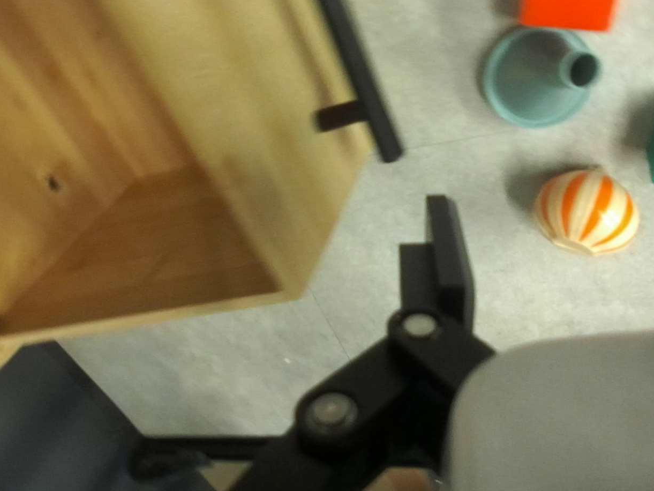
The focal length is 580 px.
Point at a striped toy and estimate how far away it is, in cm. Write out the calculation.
Pixel: (588, 213)
Endpoints: (548, 180), (624, 246)
Apparent size = √((624 - 548)² + (246 - 180)²) = 101 px
Actual size ≈ 5.1 cm
Distance from the camera = focal length · actual size / apparent size = 580 · 5.1 / 101 = 29.3 cm
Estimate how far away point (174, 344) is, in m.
0.522
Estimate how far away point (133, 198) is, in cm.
35.6
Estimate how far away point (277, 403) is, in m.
0.544
